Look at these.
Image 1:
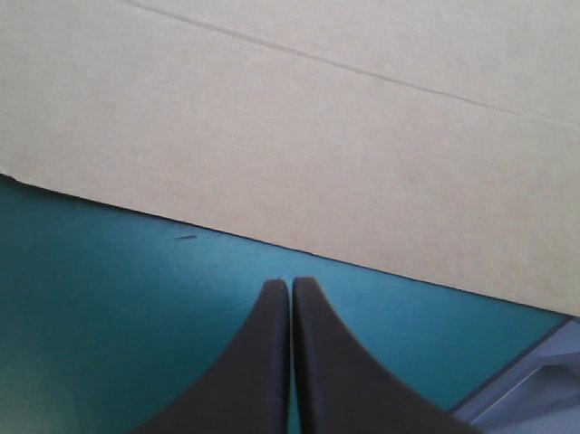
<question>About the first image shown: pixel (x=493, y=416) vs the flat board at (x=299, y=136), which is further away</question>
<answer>pixel (x=493, y=416)</answer>
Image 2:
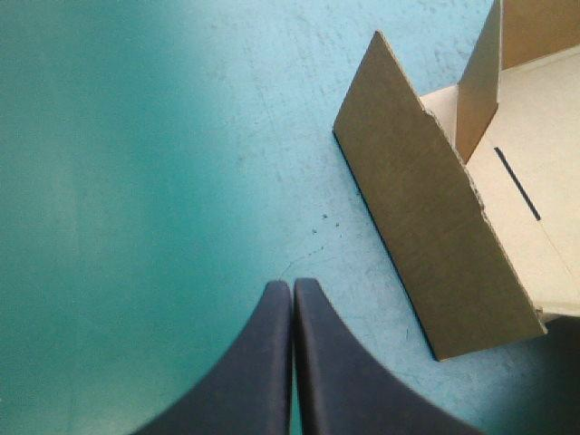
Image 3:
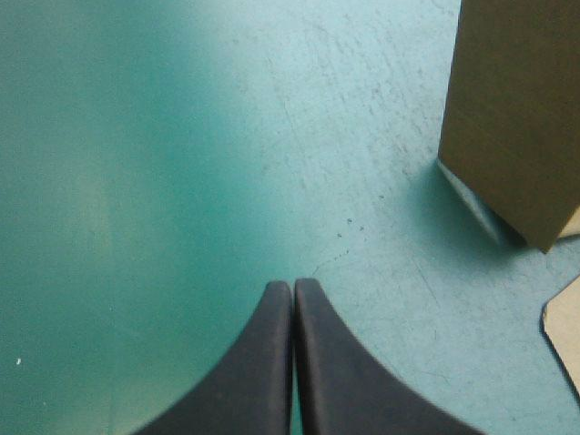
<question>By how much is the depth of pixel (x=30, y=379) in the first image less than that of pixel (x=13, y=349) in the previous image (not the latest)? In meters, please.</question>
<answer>0.118</answer>
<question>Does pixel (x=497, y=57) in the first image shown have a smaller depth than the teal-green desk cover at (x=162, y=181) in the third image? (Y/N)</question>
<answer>Y.</answer>
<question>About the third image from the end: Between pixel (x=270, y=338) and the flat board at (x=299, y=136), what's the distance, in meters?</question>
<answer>0.149</answer>
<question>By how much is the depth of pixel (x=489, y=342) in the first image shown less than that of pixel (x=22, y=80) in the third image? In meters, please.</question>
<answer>0.192</answer>
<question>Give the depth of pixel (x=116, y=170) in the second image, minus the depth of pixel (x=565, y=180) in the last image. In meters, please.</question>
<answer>0.121</answer>
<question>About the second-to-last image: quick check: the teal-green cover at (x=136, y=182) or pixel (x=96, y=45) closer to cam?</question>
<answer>teal-green cover at (x=136, y=182)</answer>
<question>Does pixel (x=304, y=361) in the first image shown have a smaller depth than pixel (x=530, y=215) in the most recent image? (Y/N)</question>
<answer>Y.</answer>
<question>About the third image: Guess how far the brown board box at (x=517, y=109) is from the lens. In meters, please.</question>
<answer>0.221</answer>
